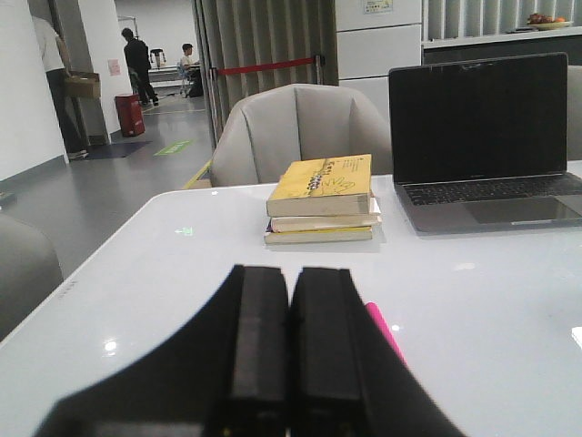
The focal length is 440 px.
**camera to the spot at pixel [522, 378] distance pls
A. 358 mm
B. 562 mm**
A

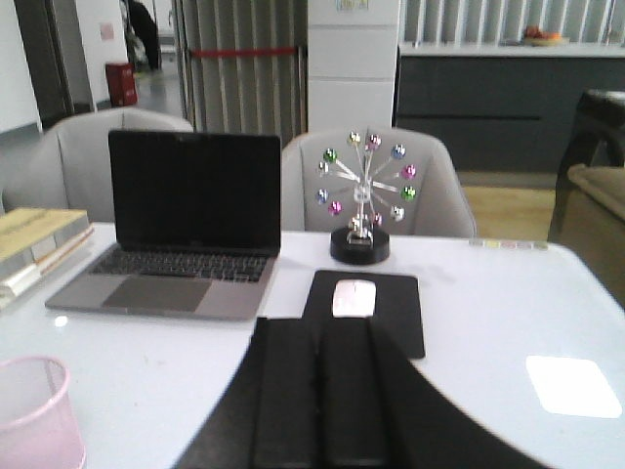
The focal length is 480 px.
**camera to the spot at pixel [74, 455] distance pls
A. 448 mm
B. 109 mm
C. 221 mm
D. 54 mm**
A

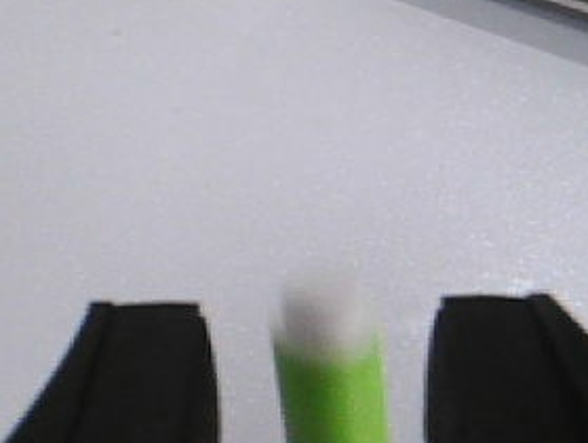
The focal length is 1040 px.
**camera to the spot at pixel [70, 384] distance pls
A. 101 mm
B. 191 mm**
A

